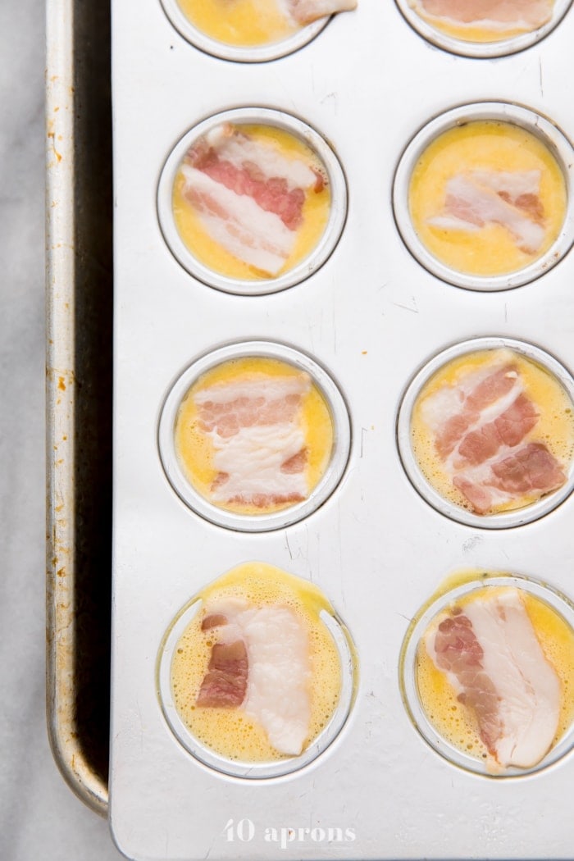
Along the viewing direction, how far away is the muffin cup located at <257, 767>?
Answer: 39.8 cm
So how far away from us is the spot at <173, 618> in this picture?
Answer: 40.0 cm
what's the real distance the muffin cup located at <257, 767> to the pink bacon meat located at <500, 675>
Answer: 9.5 cm
What's the 3D distance the spot at <250, 458> to the spot at <215, 562>?
Answer: 4.0 cm
What's the distance from my viewpoint to the pink bacon meat located at <500, 675>?
Answer: 40.0 cm
distance from the spot at <173, 618> to the spot at <404, 294>?
Answer: 14.6 cm
what depth is the spot at <250, 458> at
Answer: 40.5 cm
